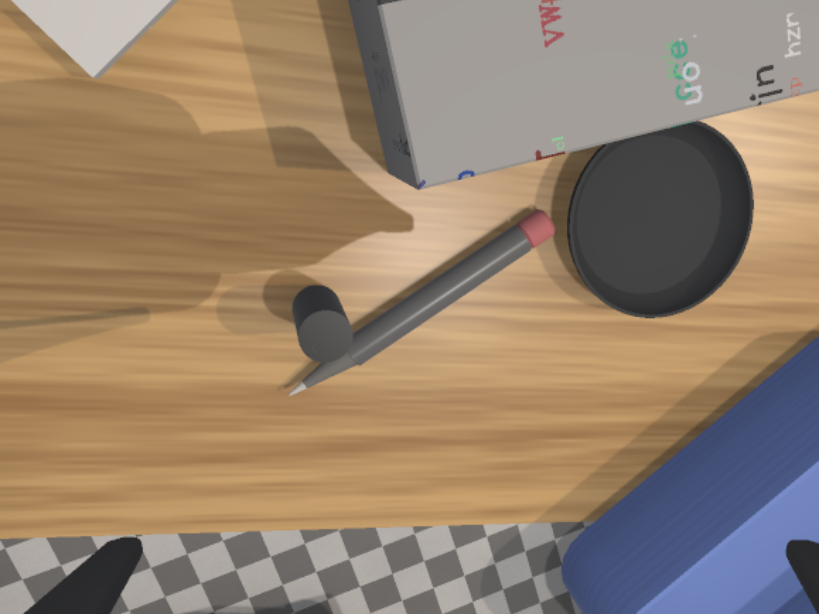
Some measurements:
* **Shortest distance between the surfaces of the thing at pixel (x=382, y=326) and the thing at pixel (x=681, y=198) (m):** 0.004 m
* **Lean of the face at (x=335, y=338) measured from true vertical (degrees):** 90 deg
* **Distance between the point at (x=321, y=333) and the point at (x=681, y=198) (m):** 0.128 m
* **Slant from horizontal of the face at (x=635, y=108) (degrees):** 0 deg
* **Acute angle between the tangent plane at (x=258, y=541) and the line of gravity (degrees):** 90 deg
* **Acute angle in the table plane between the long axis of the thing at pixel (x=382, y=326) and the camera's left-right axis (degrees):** 32 deg
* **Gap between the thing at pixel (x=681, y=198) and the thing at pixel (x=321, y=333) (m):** 0.073 m
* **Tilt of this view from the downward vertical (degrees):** 18 deg
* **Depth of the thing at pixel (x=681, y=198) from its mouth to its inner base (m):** 0.009 m
